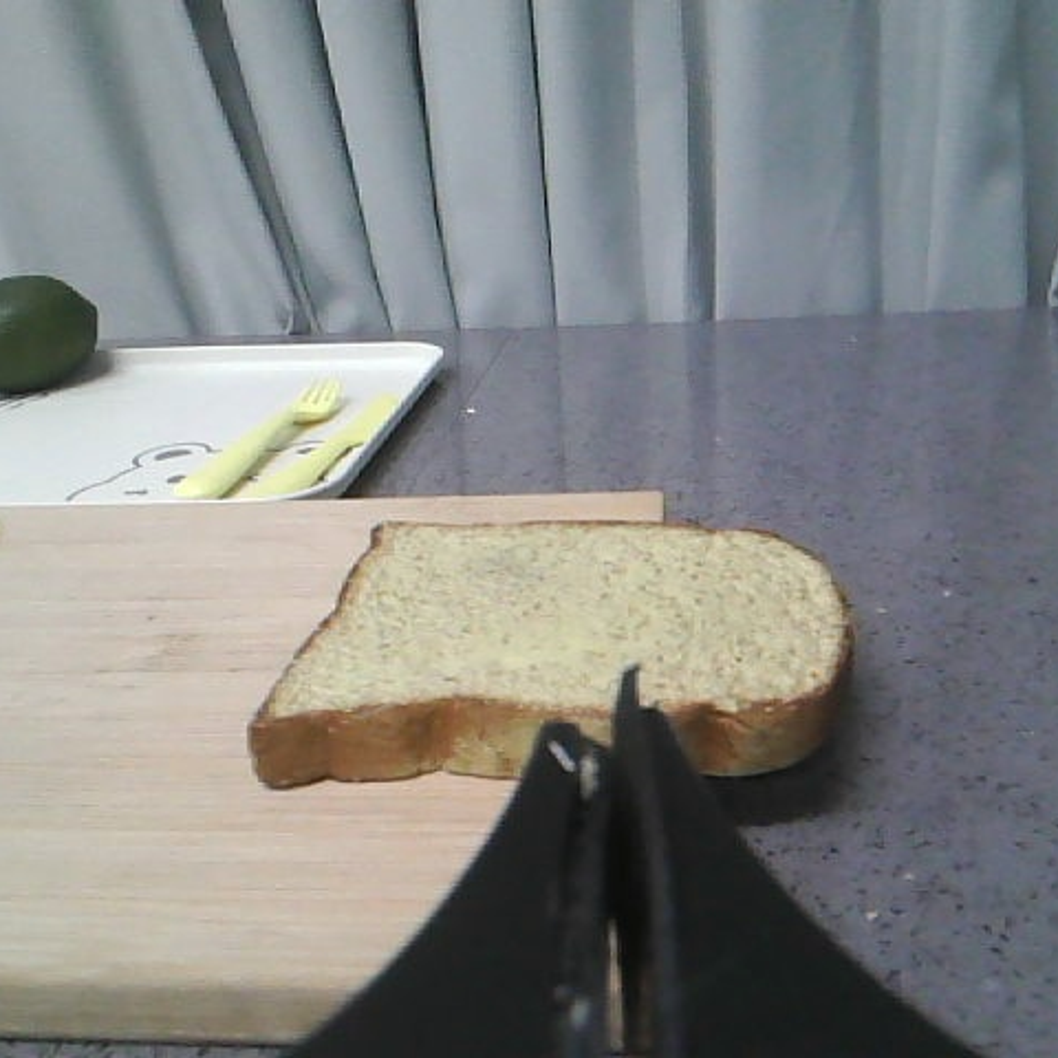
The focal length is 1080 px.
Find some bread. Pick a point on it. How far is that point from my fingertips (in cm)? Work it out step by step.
Where the fingertips would meet: at (613, 801), depth ~ 11.7 cm
Bread: at (468, 633), depth ~ 28.1 cm
Forward = object depth - fingertip depth = 28.1 - 11.7 = 16.4 cm
Right of the fingertips ~ -3.4 cm
Down from the fingertips ~ 0.2 cm
Total distance = sqrt(forward**2 + right**2 + down**2) = sqrt(16.4**2 + (-3.4)**2 + 0.2**2) = 16.7 cm
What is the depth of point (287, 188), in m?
0.746
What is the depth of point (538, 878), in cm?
8.1
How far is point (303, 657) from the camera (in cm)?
27.4
